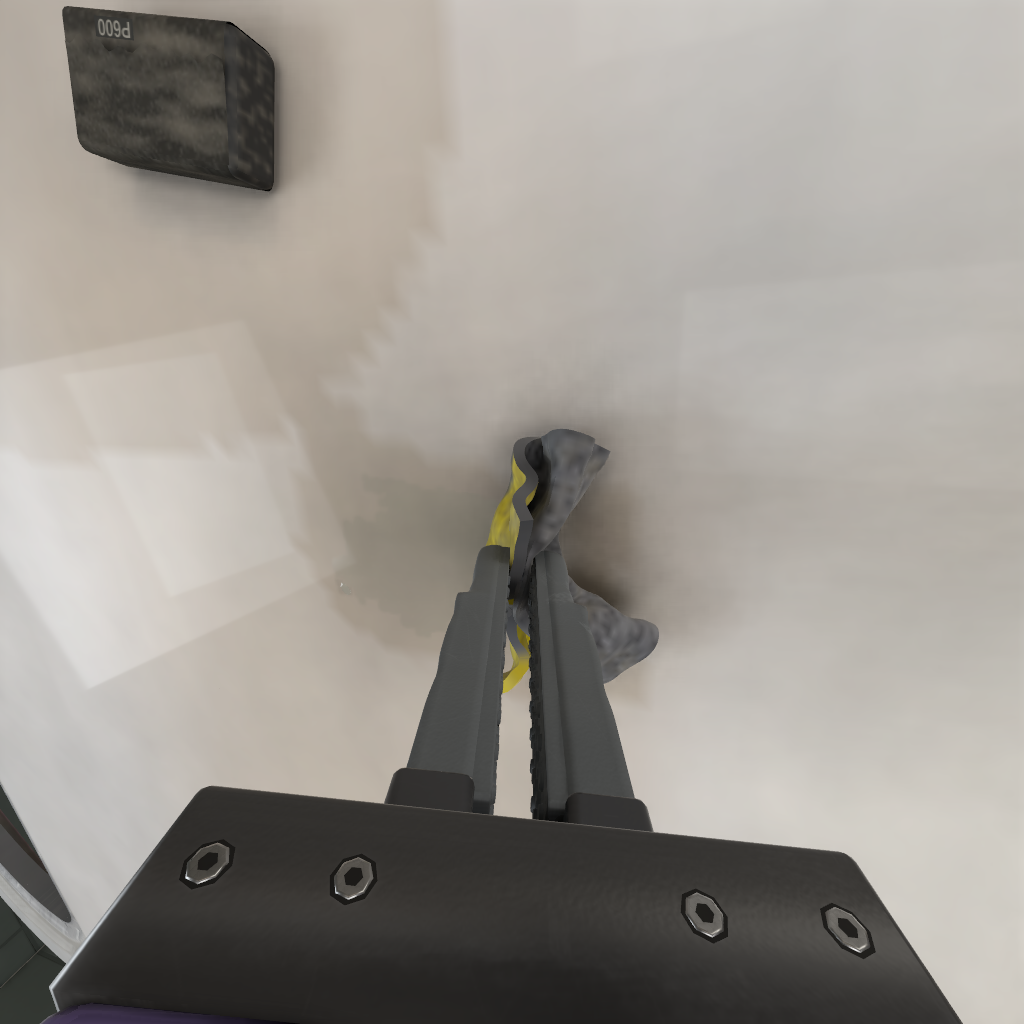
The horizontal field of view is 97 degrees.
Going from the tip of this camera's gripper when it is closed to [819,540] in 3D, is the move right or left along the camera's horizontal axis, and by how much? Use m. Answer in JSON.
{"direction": "right", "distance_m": 0.115}

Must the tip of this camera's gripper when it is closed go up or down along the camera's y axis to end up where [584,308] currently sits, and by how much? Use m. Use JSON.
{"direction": "up", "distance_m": 0.098}

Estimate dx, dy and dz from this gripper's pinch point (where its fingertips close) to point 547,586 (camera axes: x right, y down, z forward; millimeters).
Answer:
(8, 2, -30)

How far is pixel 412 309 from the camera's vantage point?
0.625 ft

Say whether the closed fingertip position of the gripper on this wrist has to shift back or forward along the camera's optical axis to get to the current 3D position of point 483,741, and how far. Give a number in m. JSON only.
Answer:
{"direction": "back", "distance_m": 0.088}

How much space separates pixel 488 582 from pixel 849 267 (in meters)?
0.15

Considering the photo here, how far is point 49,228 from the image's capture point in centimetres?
22.9

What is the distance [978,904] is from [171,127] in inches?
18.36

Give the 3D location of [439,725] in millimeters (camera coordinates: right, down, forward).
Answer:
(-13, 38, 81)

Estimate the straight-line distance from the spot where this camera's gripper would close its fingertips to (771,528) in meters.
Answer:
0.10

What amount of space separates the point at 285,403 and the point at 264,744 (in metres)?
0.24

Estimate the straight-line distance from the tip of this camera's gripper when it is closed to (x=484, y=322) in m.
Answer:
0.10

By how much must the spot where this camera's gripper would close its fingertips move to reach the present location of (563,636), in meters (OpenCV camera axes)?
(0.010, 0.010, -0.056)

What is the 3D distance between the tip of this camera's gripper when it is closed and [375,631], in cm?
12.5

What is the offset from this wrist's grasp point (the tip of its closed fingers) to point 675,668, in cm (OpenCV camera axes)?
(7.2, 5.1, 4.1)

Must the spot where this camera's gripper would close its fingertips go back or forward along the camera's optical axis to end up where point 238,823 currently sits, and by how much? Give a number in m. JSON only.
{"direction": "back", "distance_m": 0.116}

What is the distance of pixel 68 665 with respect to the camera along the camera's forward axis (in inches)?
13.81

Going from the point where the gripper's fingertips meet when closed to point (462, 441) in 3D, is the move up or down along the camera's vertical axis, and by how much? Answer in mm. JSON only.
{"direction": "up", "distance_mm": 52}

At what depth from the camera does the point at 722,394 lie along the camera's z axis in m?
0.17

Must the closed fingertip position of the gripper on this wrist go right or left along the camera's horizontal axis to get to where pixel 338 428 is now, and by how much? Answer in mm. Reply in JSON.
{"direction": "left", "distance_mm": 86}
